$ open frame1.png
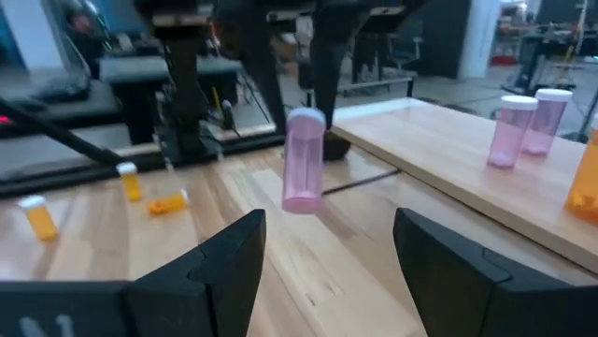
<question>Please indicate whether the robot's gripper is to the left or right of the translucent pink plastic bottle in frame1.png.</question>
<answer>left</answer>
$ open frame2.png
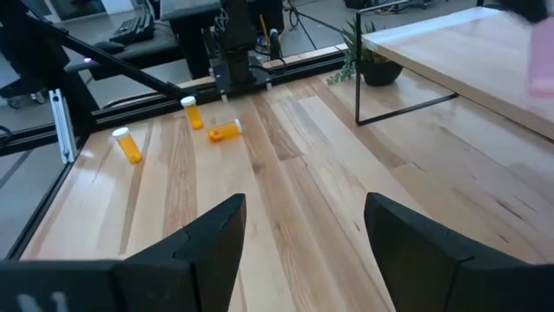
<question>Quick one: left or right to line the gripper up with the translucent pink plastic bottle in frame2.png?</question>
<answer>right</answer>
